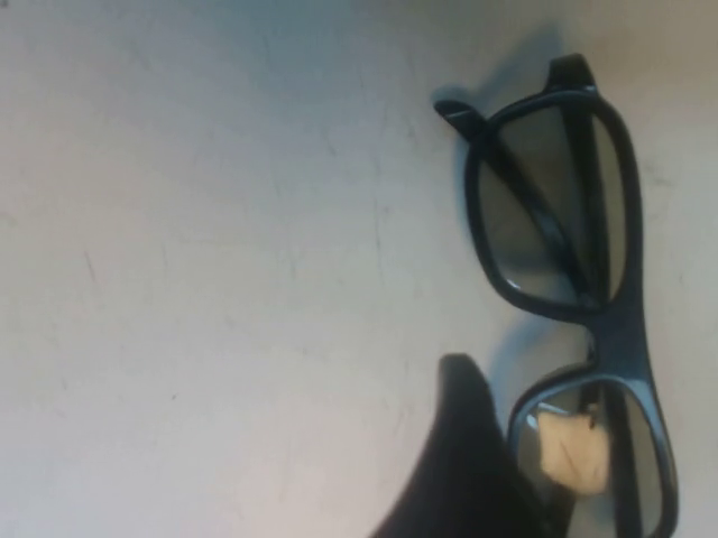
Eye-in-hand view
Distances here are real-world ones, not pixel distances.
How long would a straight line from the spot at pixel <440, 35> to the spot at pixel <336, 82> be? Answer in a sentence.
It comes to 0.033 metres.
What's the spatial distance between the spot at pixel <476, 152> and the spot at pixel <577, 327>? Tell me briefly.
Estimated: 0.066 metres.
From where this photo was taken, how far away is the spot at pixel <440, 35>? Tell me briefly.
About 0.200 metres.
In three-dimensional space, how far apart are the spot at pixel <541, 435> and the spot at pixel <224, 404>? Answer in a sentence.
My estimate is 0.097 metres.
